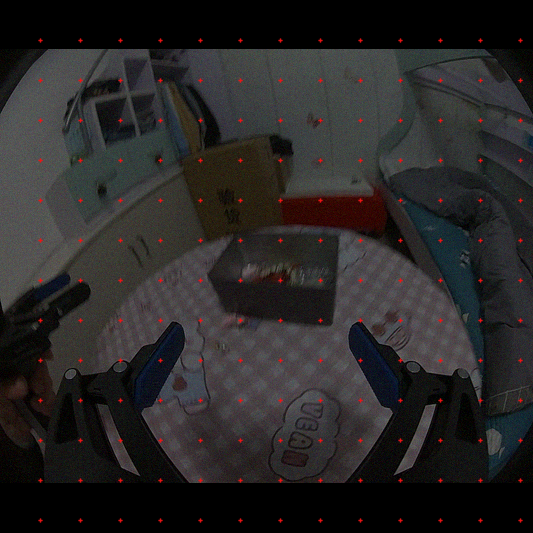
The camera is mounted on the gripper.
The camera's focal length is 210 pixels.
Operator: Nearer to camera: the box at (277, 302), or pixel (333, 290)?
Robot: Pixel (333, 290).
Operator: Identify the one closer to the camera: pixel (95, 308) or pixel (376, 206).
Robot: Pixel (95, 308).
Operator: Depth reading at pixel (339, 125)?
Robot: 1.208 m.
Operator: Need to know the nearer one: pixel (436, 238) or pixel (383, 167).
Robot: Pixel (436, 238).
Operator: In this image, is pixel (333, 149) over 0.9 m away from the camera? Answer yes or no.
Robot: Yes.
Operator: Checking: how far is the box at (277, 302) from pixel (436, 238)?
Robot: 0.906 m.
